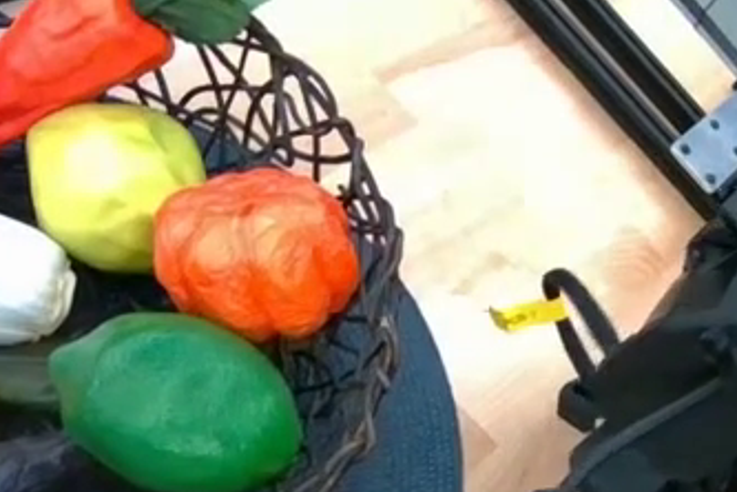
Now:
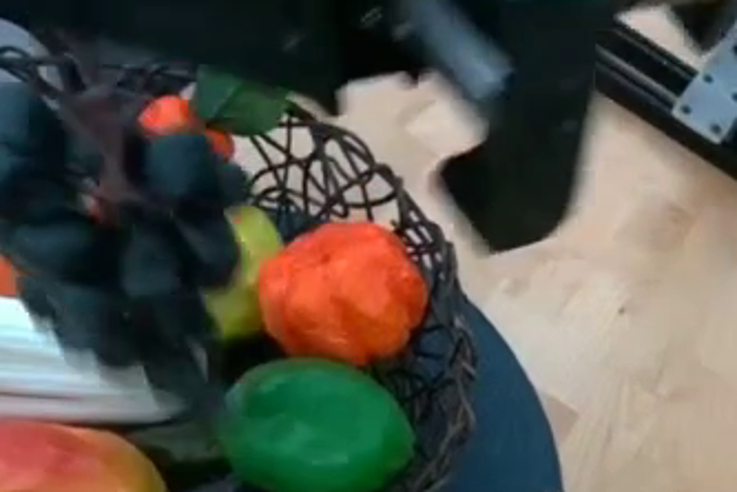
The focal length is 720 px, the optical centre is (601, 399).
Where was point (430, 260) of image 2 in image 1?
[372, 242]
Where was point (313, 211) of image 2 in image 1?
[252, 148]
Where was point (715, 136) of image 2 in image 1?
[709, 185]
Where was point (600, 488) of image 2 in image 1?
out of view
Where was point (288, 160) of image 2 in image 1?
[237, 83]
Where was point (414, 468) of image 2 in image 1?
[293, 474]
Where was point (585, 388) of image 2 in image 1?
[510, 417]
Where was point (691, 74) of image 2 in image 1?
[698, 114]
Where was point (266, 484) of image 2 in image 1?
[102, 456]
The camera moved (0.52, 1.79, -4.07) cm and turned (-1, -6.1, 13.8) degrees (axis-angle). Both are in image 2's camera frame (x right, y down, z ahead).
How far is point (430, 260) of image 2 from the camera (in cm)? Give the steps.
In image 1: (372, 242)
Lens distortion: small
Corrected for the turn = (372, 242) rotated by (1, 6.1, -13.8) degrees = (422, 282)
Disparity in y = 282 - 260 = 22 px
Pixels from centre = 282 - 399 = -117 px
Depth = (focal length * move down - pixels from centre * move ahead) / disparity = (720 * 1.79 - (-117) * (-4.07)) / 22 = (1288.8 - 476.19) / 22 = 812.61 / 22 = 36.9 cm
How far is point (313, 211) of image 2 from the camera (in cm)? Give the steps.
In image 1: (252, 148)
Lens distortion: small
Corrected for the turn = (252, 148) rotated by (1, 6.1, -13.8) degrees = (292, 224)
Disparity in x = 292 - 313 = -21 px
Pixels from centre = 292 - 601 = -309 px
Depth = (focal length * move right - pixels from centre * move ahead) / disparity = (720 * 0.52 - (-309) * (-4.07)) / (-21) = (374.4 - 1257.63) / (-21) = -883.23 / (-21) = 42.1 cm
